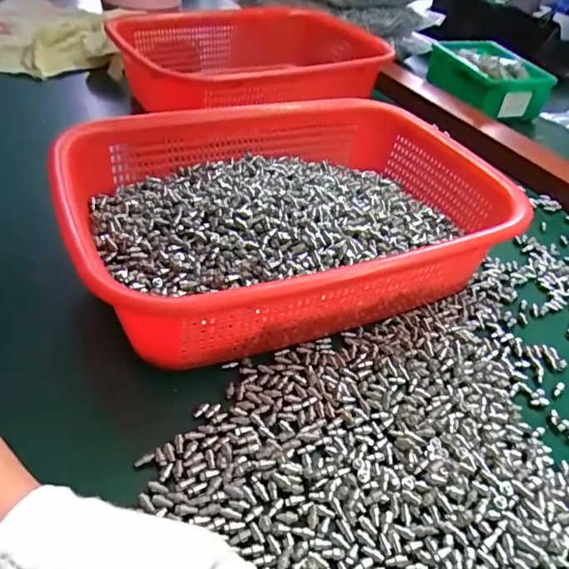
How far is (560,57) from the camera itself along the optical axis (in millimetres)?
837

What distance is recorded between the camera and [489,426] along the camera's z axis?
0.900 feet

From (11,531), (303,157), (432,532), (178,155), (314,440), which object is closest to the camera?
(11,531)

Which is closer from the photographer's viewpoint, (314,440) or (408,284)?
(314,440)

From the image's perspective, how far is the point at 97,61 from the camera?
1.980 ft

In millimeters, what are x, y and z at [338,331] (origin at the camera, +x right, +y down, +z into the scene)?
(34, 30, 317)

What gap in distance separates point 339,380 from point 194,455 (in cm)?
9.2

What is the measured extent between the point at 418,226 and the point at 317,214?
0.083 meters

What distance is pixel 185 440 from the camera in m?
0.251

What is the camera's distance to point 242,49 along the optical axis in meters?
0.718

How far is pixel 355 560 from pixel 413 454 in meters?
0.061

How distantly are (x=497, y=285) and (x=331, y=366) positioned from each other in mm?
157

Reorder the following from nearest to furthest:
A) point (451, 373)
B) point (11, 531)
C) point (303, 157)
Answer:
point (11, 531) < point (451, 373) < point (303, 157)

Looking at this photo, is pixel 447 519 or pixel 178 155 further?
pixel 178 155

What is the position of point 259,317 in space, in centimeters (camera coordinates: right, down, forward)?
(-1.3, 1.8, 27.0)

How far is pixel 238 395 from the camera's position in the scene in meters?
0.275

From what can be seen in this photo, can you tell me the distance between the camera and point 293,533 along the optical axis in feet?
0.732

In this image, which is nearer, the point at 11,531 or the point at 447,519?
the point at 11,531

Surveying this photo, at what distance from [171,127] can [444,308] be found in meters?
0.239

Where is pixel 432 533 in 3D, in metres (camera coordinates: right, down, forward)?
(0.068, 0.114, 0.229)

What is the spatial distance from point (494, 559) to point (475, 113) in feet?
1.706

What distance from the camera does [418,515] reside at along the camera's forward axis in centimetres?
23.5

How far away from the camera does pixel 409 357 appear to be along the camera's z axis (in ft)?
1.004
